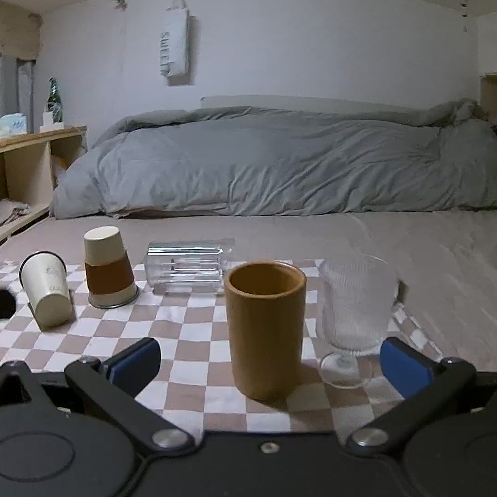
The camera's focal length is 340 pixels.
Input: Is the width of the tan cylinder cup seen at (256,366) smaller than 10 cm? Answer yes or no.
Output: Yes.
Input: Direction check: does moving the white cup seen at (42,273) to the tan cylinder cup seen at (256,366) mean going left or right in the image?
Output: Right.
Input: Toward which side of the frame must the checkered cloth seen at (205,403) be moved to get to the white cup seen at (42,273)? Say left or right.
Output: Left.
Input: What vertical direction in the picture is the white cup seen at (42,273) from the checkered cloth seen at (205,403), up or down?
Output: Up.
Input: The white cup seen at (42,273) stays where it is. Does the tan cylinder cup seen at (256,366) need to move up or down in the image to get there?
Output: Up.
